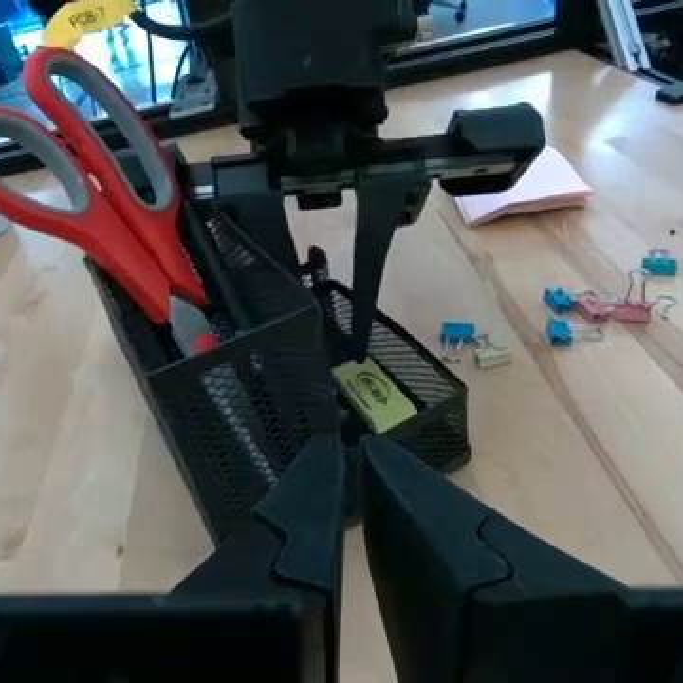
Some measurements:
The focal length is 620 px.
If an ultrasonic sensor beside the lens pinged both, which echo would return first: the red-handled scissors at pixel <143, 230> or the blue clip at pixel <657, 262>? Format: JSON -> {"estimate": "the red-handled scissors"}
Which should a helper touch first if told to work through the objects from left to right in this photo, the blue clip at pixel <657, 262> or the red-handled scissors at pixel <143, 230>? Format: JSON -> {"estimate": "the red-handled scissors"}
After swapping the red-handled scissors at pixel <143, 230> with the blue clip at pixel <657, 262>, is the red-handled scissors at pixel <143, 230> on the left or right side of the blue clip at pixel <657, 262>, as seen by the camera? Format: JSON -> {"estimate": "right"}
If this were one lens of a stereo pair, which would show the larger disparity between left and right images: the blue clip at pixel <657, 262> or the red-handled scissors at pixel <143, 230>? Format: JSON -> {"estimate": "the red-handled scissors"}
